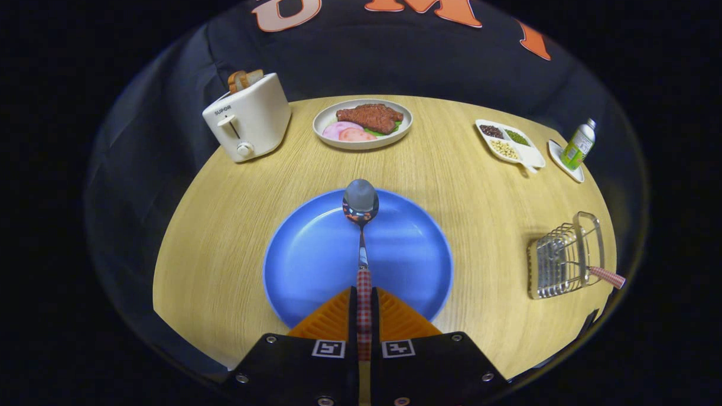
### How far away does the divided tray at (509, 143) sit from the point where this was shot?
0.305 m.

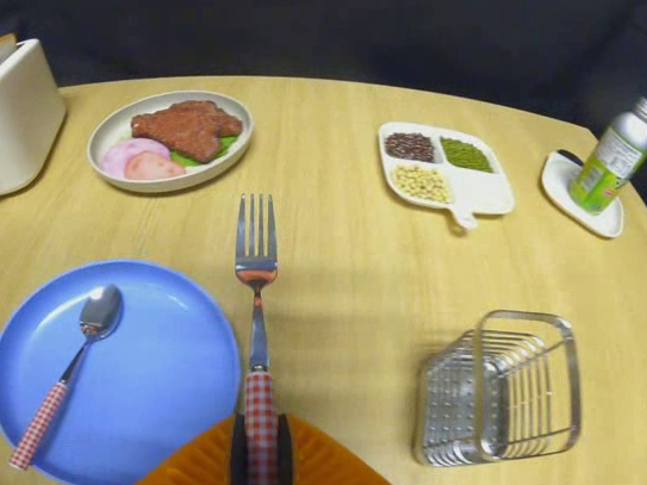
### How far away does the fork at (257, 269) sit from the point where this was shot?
0.211 m.

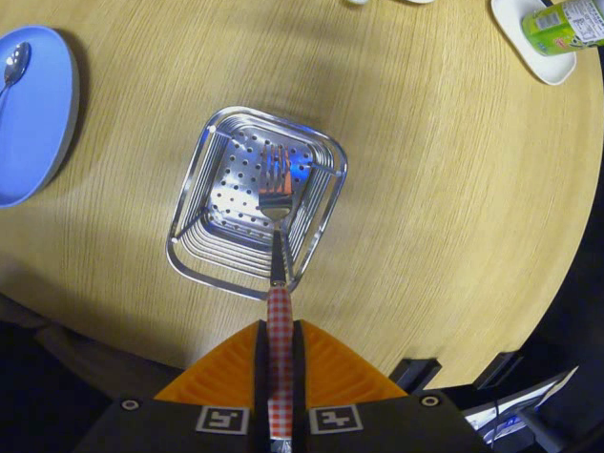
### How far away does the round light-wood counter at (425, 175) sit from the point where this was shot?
0.258 m.

